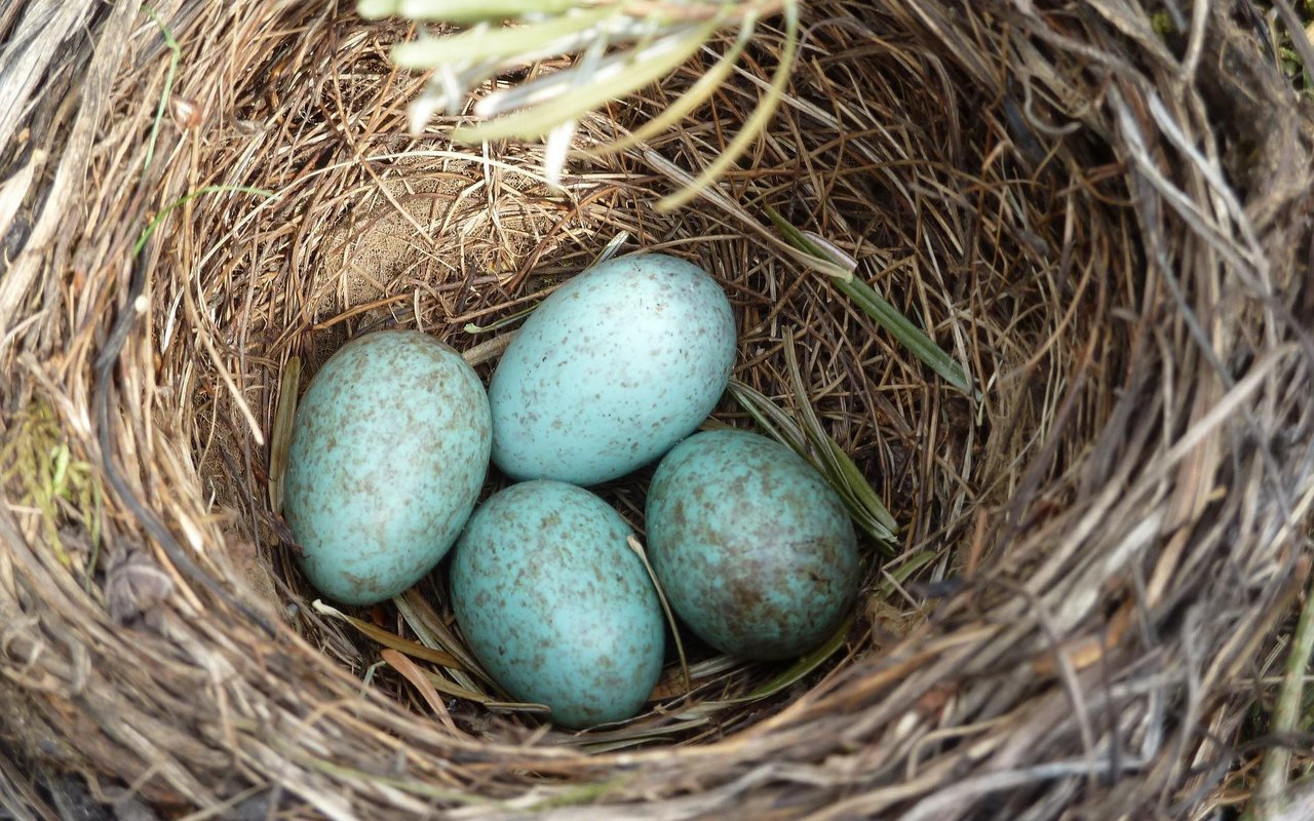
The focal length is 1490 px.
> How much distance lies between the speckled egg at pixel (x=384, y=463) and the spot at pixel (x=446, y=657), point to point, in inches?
About 1.0 in, straight-line.
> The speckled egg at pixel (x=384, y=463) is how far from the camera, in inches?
Maybe 5.8 in.
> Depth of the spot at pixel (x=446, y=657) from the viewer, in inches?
6.2 in.
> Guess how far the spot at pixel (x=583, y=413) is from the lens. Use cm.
It's 15.6 cm away.
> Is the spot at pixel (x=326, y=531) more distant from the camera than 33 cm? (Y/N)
N.
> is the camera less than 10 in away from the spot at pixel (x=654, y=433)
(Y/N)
Y.
